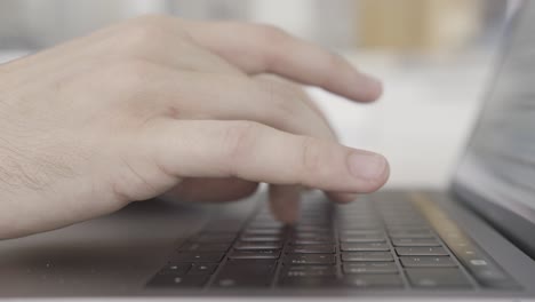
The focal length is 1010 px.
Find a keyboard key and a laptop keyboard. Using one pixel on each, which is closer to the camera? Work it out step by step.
Keyboard key: pixel (438, 278), depth ≈ 28.2 cm
Laptop keyboard: pixel (336, 251), depth ≈ 32.2 cm
Depths: 28.2 < 32.2
Answer: keyboard key
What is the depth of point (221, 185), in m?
0.422
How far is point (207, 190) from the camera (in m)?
0.427
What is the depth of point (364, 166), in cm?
32.6
